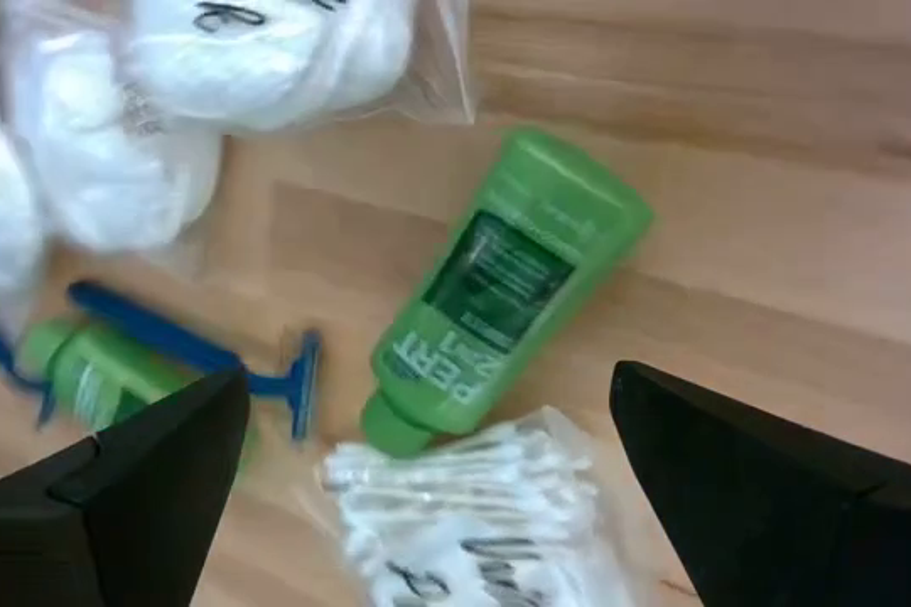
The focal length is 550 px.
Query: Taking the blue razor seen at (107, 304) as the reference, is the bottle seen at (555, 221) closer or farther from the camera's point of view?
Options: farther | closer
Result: closer
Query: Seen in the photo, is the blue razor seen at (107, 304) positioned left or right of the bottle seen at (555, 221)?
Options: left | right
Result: left
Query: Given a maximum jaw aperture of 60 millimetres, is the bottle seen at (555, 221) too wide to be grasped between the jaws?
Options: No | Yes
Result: No
